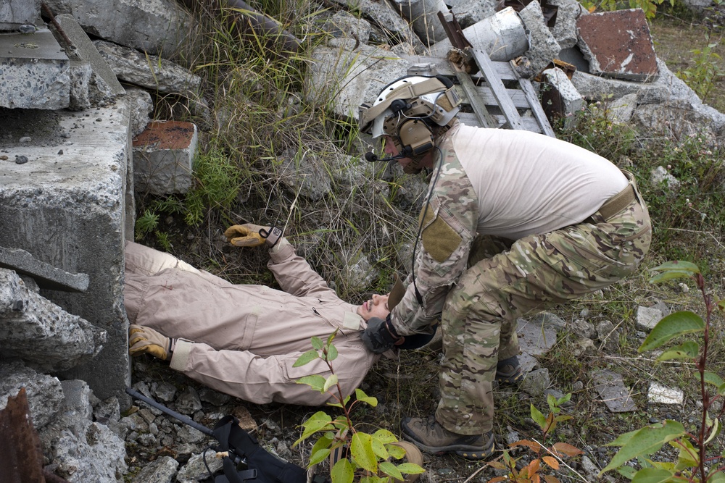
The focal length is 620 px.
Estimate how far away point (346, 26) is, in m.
4.60
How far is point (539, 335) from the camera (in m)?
3.74
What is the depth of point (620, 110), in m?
5.28
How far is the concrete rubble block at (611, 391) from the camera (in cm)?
343.2
